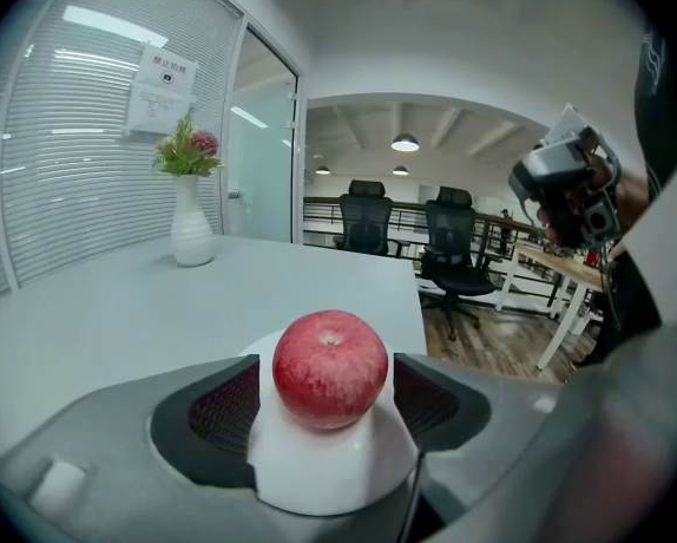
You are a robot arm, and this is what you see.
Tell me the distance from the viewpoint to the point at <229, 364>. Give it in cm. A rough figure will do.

about 7 cm

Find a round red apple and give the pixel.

<328, 370>

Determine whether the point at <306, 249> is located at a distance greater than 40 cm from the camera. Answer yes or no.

yes

